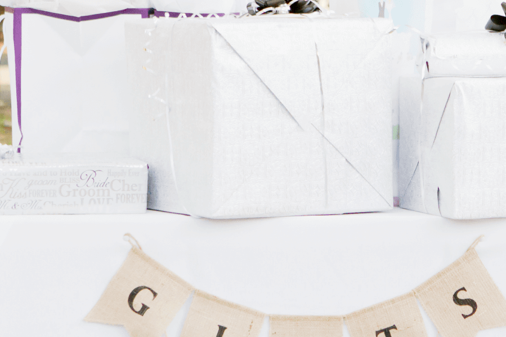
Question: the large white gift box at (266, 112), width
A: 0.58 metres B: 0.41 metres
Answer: B

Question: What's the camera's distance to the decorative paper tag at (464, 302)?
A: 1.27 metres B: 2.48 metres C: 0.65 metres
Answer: B

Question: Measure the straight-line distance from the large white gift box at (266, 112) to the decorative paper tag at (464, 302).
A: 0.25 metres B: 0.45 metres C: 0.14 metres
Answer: B

